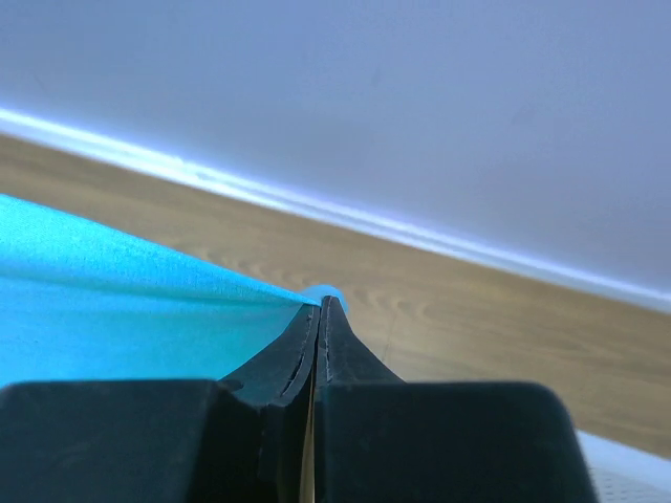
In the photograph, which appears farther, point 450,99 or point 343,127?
point 343,127

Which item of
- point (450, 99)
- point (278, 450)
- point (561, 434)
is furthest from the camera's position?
point (450, 99)

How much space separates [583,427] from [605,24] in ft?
1.044

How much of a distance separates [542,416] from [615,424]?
1.380 feet

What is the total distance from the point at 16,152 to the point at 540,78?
47.1cm

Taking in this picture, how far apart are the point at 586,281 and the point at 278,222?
0.311 m

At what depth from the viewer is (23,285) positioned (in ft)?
0.533

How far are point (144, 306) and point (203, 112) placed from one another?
0.699ft

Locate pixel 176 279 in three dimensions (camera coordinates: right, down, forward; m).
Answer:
(-0.062, 0.010, 0.160)

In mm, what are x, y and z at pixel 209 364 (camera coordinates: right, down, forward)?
(-54, 46, 173)

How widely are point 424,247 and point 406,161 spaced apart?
0.358 ft

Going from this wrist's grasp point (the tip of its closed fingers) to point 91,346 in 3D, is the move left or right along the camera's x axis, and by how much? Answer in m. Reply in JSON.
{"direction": "left", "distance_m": 0.097}

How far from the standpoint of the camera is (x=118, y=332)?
17.0 centimetres

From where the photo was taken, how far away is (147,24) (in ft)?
0.850

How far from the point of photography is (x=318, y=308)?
0.431 ft

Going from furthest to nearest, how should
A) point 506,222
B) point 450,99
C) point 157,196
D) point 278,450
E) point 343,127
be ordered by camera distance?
point 157,196 > point 506,222 > point 343,127 > point 450,99 > point 278,450

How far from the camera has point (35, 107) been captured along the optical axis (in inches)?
15.09

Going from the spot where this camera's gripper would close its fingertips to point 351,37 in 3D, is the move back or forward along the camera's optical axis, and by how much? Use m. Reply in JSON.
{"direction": "forward", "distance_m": 0.083}

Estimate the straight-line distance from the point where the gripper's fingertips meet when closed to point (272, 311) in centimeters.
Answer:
2.9

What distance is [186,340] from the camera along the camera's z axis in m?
0.171

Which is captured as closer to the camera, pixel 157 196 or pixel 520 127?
pixel 520 127

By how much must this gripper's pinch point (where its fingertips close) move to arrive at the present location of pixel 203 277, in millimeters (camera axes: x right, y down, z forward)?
(-46, -10, 11)

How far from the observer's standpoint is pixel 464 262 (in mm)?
403

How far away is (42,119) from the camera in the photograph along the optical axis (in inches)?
15.84

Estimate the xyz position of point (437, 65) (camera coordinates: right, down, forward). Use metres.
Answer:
(0.057, -0.108, 0.235)

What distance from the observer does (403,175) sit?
1.127 ft

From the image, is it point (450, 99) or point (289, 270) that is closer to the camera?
point (450, 99)
